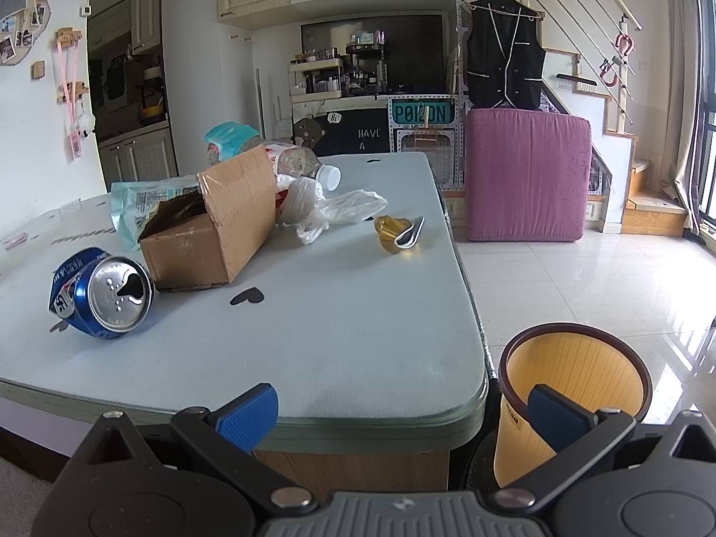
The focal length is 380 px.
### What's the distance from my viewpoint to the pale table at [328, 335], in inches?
I'd say 8.5 inches.

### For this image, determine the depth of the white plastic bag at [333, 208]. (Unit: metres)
The depth is 0.354 metres.

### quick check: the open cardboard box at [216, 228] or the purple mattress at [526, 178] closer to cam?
the open cardboard box

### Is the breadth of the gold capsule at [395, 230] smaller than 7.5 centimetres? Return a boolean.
True

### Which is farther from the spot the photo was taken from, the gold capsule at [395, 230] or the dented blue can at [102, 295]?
That would be the gold capsule.

